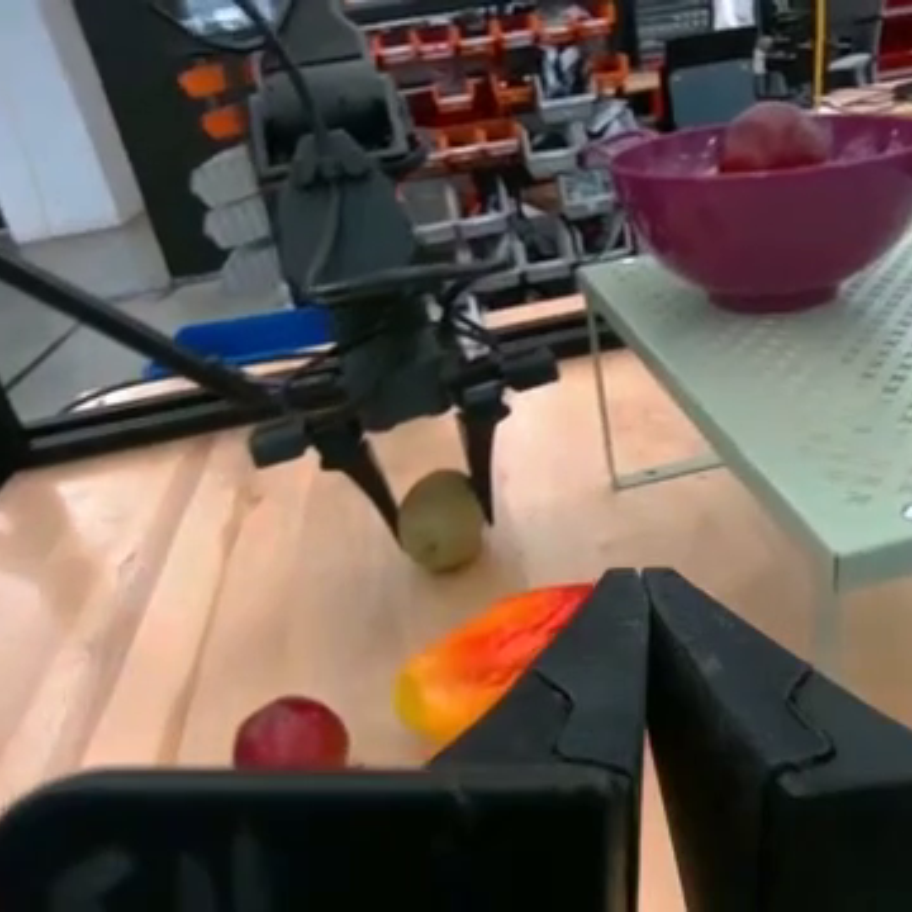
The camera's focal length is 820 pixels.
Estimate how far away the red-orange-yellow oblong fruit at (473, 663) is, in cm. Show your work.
True span ≈ 9.5 cm
Edges: (407, 721), (564, 586)
Apparent span = √((564 - 407)² + (721 - 586)²) = 207 px
Depth = focal length × true span / apparent span = 820 × 9.5 / 207 = 37.6 cm
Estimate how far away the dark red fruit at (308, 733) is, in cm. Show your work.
True span ≈ 4.7 cm
Edges: (236, 733), (348, 733)
Apparent span = 348 - 236 = 112 px
Depth = focal length × true span / apparent span = 820 × 4.7 / 112 = 34.4 cm
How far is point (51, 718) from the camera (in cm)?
43.7
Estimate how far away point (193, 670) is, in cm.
45.7
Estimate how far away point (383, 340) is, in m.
0.445
